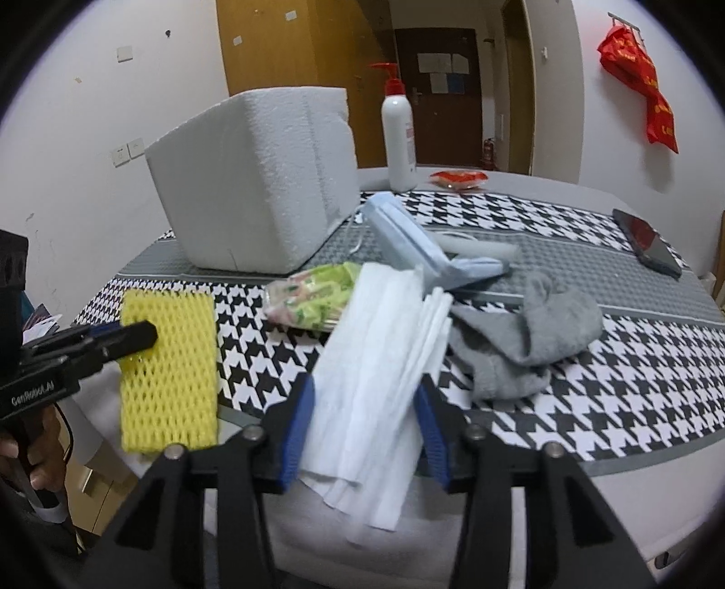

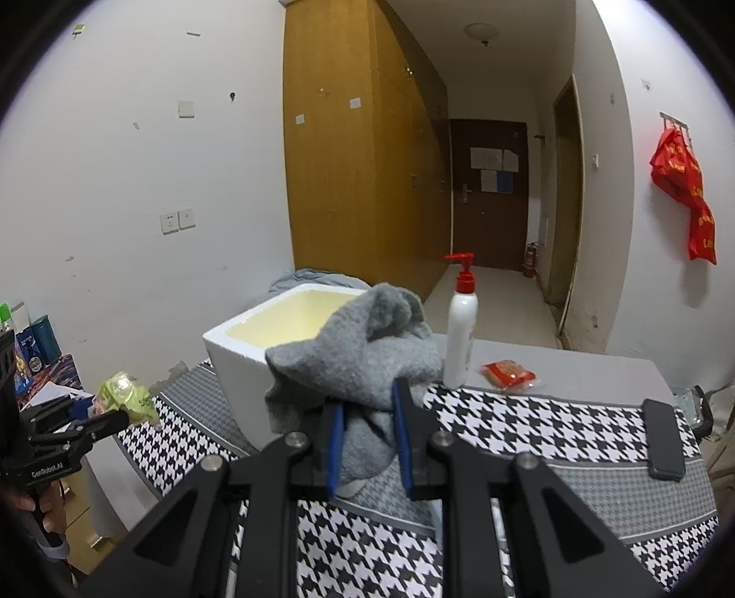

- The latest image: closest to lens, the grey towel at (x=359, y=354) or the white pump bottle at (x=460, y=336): The grey towel.
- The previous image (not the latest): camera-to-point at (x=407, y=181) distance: 369 mm.
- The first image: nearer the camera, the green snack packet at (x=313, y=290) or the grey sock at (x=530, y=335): The grey sock.
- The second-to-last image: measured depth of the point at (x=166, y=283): 280 mm.
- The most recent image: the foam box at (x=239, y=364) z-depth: 230 mm.
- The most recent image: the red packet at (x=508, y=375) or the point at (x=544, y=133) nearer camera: The red packet at (x=508, y=375).
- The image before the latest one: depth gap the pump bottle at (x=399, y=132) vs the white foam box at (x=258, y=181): 137 mm.
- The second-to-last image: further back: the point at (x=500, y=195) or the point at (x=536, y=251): The point at (x=500, y=195).
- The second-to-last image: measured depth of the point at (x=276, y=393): 151 mm.
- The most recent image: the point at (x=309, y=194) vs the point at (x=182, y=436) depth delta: 1196 mm.
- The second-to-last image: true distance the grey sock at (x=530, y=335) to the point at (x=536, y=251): 156 mm.
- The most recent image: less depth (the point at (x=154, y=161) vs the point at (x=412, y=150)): The point at (x=154, y=161).
